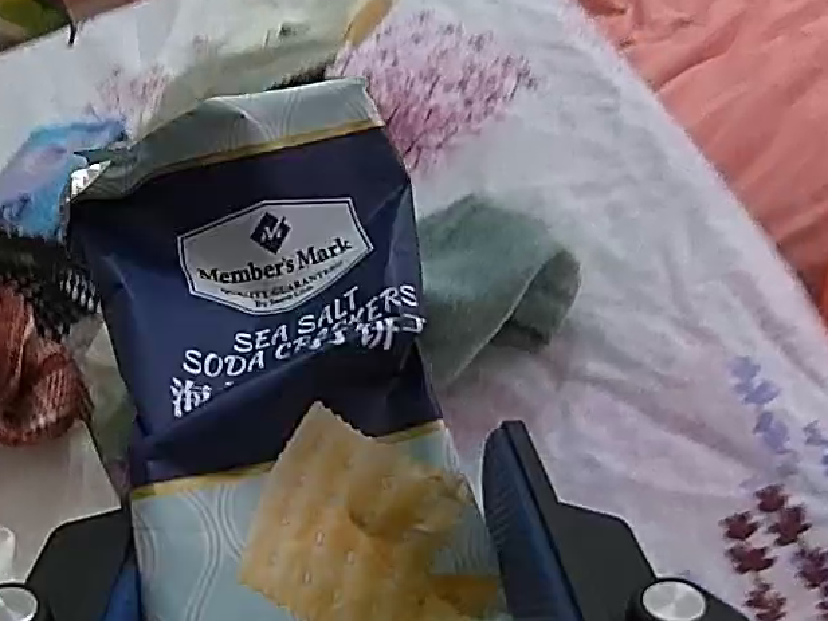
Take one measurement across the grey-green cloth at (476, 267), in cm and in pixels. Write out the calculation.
Actual size ≈ 4.4 cm
Edges: (445, 206), (517, 346)
Apparent size = √((517 - 445)² + (346 - 206)²) = 157 px
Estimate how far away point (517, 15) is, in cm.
36.0
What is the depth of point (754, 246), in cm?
22.2
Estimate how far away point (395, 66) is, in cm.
35.3
